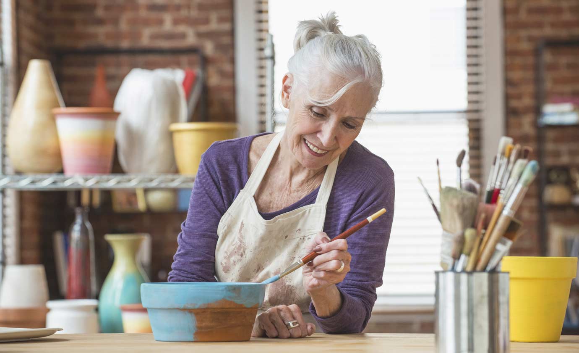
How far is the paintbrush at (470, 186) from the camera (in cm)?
247.2
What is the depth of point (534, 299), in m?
3.02
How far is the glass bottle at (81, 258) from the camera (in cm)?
461.6
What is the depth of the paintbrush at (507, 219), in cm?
230.3
